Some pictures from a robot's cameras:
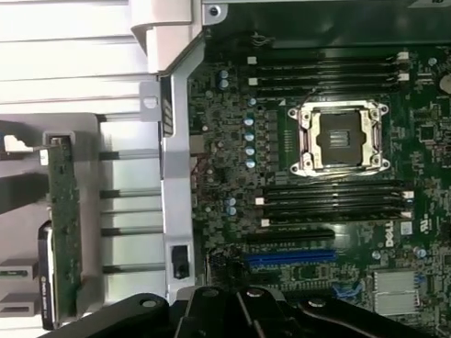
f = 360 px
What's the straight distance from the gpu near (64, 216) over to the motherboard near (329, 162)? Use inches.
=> 10.0
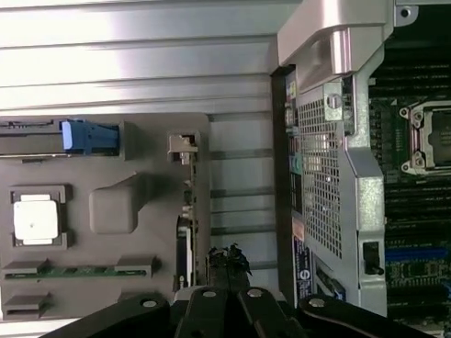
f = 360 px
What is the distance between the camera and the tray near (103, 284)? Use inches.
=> 14.6
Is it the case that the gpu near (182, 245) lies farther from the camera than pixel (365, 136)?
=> Yes
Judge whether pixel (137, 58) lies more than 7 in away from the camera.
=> Yes
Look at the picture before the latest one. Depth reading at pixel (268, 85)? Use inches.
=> 14.0
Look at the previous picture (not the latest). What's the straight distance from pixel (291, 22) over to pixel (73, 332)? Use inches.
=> 9.7
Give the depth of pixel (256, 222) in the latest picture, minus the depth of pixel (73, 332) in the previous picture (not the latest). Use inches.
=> 11.8
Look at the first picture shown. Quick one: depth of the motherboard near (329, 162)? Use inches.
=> 14.4
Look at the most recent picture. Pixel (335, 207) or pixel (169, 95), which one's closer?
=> pixel (335, 207)
